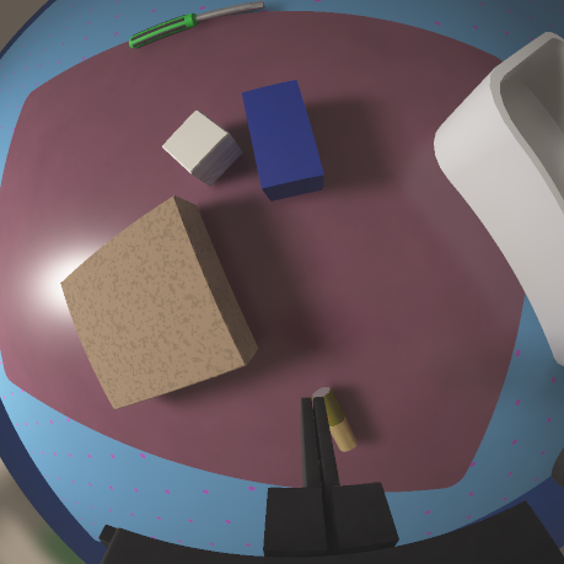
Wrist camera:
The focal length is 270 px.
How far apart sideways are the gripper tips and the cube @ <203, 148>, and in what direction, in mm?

59mm to the left

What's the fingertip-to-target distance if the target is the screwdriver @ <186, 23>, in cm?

31.4cm

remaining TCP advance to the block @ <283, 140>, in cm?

4.2cm

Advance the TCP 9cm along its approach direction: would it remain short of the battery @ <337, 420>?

no

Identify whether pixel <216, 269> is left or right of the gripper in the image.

left

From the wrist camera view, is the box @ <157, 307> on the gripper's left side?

yes

